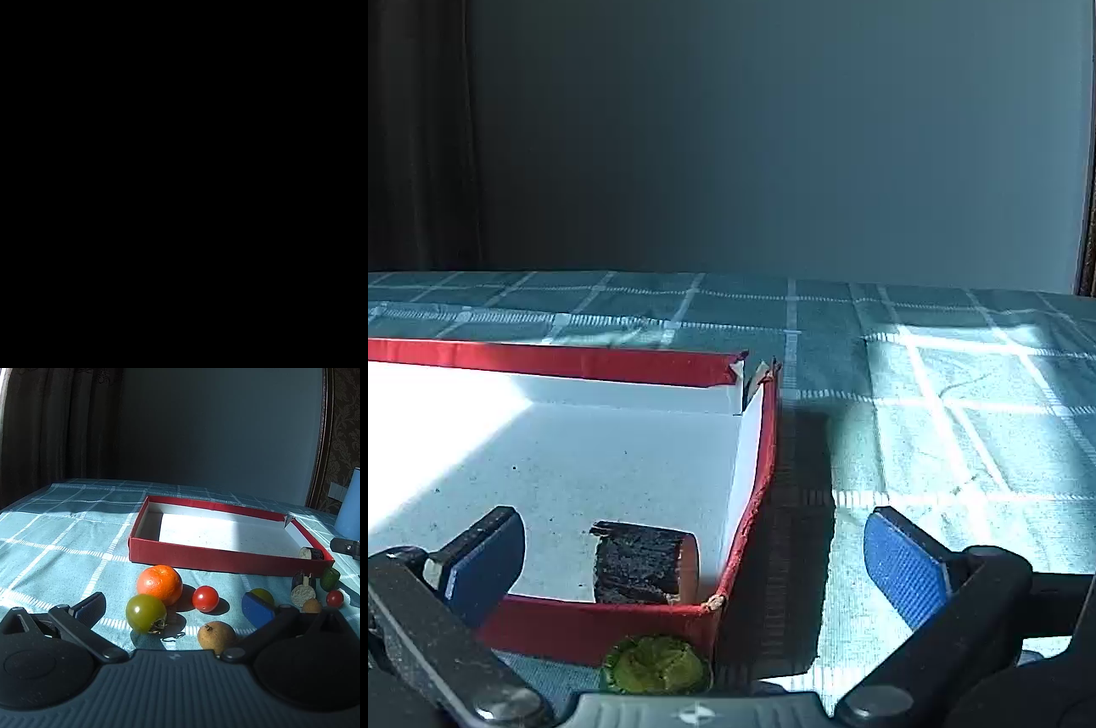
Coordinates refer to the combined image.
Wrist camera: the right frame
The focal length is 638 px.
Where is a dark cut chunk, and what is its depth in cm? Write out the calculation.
Pixel: (646, 562)
Edges: (594, 562), (698, 562)
Size in pixels = 698 − 594 = 104 px
Actual size ≈ 3.5 cm
Depth = focal length × actual size / size in pixels = 638 × 3.5 / 104 = 21.5 cm
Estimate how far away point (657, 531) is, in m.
0.211
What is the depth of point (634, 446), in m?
0.324
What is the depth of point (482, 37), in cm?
121.1
